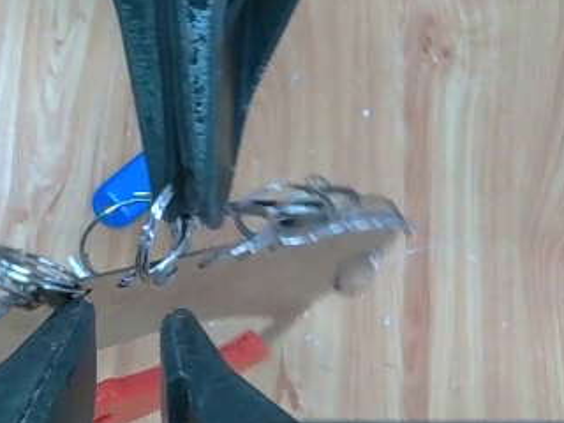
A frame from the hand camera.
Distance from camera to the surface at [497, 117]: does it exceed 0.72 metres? No.
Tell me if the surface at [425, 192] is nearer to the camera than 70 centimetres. Yes.
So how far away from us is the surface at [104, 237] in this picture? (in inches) 13.4 inches.
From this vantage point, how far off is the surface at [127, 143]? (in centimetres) 35.3 centimetres.
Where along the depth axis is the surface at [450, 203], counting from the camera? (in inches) 15.7 inches.
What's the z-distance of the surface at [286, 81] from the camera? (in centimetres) 38.5 centimetres.
